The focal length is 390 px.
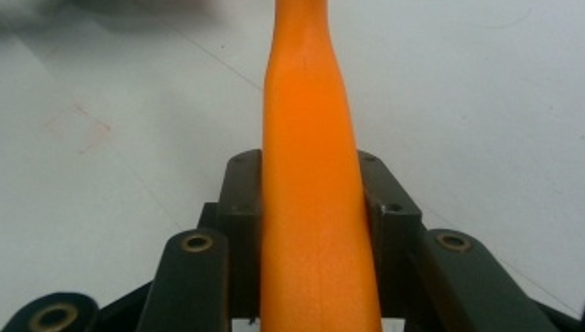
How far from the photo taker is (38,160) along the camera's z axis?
0.221 metres

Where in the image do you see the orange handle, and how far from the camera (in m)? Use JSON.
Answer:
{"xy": [309, 125], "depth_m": 0.096}

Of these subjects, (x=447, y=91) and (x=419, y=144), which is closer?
(x=419, y=144)

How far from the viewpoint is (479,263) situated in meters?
0.067

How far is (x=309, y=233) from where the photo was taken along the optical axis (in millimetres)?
80

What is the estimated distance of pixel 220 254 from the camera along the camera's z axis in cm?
6.7

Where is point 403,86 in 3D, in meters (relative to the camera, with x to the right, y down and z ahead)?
(0.066, -0.048, 0.235)

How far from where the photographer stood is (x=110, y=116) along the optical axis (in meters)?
0.238

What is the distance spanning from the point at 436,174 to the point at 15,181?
0.233 metres

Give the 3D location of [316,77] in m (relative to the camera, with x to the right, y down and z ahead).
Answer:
(0.007, -0.025, 0.109)

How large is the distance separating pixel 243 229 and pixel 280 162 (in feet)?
0.065

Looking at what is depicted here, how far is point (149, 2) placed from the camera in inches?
12.34

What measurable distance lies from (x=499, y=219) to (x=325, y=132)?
0.126 m

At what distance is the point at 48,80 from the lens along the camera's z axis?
26.4 cm

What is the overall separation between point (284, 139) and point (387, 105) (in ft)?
0.482

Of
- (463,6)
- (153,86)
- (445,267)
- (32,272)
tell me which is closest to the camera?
(445,267)

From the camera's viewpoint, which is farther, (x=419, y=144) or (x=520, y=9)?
(x=520, y=9)

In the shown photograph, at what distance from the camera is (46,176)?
0.213 m
